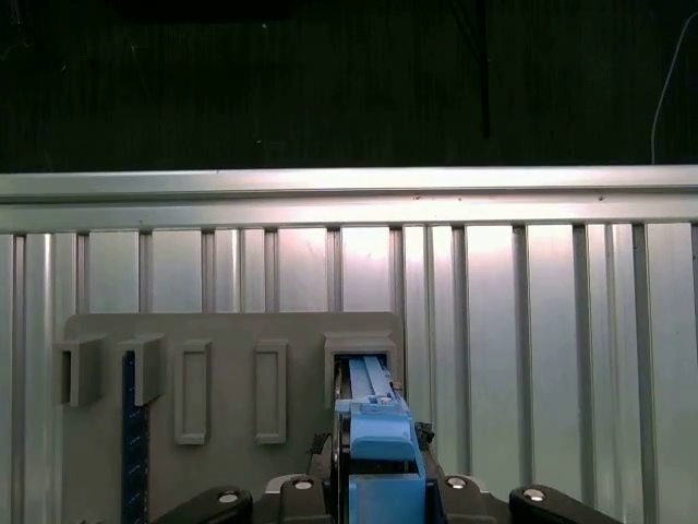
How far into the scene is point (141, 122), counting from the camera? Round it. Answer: Roughly 41in
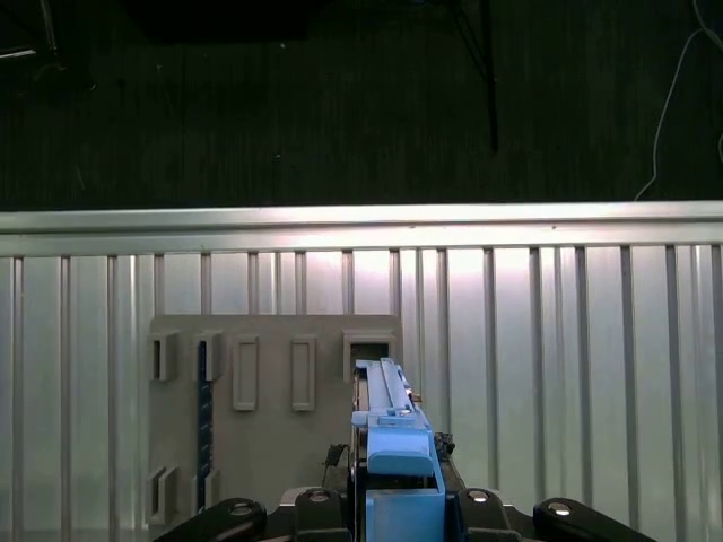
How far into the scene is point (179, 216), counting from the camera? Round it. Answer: Roughly 15in
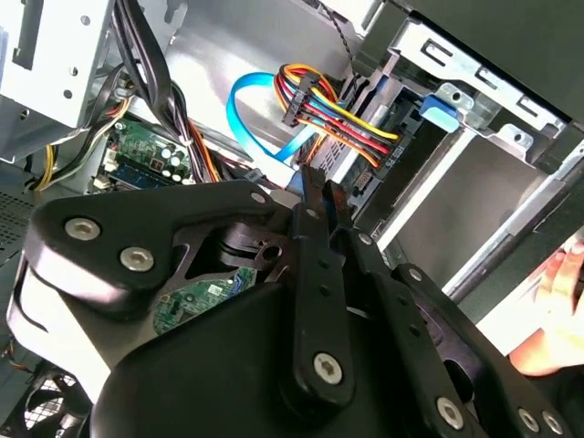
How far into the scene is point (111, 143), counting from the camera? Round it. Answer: Roughly 12in
